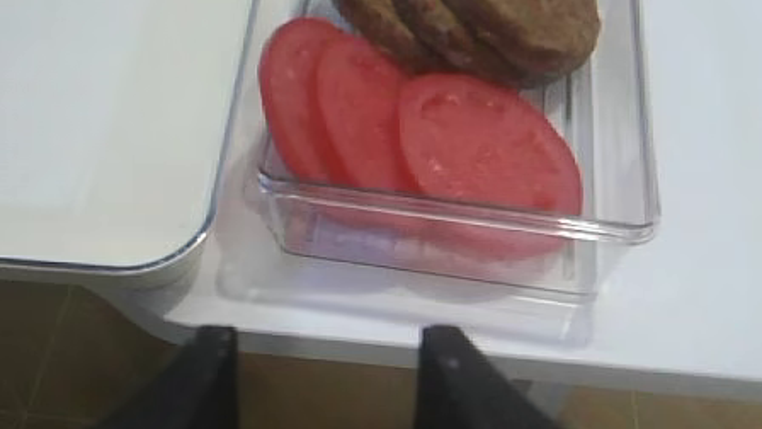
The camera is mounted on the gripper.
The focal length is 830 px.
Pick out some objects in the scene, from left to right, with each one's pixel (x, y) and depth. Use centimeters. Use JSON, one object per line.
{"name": "red tomato slice", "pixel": [290, 60], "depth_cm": 29.8}
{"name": "red tomato slice", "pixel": [358, 87], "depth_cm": 30.8}
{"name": "red tomato slice", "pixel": [463, 137], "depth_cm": 31.8}

